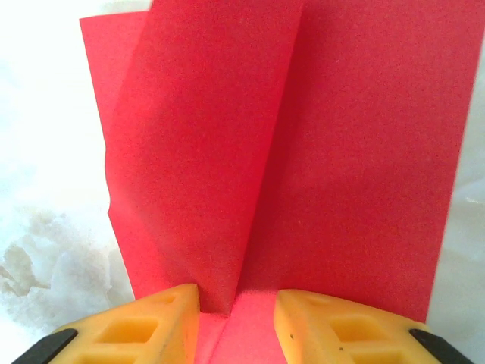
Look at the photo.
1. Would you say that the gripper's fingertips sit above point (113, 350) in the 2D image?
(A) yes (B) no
(A) yes
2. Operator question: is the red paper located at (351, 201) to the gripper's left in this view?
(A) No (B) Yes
(A) No
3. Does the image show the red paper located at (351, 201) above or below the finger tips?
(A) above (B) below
(A) above
